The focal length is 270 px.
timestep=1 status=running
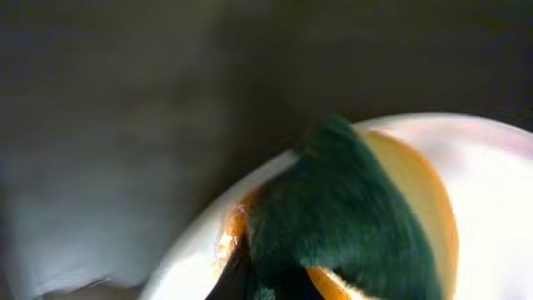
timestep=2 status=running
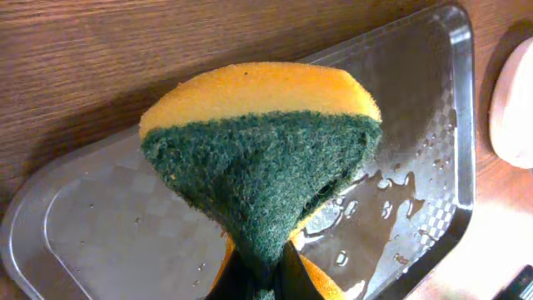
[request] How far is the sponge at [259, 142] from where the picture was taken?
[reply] Approximately 6.1 centimeters
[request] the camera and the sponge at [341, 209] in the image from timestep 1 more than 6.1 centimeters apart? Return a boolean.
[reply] True
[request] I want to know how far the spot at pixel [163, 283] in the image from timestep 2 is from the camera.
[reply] Approximately 18.6 centimeters
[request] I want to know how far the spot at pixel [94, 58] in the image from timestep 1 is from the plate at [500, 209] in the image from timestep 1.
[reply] Approximately 16.8 centimeters
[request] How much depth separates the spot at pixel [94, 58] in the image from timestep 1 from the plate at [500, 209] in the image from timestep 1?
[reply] Approximately 4.1 centimeters
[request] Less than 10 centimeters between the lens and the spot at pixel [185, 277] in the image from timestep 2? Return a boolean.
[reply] False
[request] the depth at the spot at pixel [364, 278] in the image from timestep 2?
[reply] Approximately 29.7 centimeters
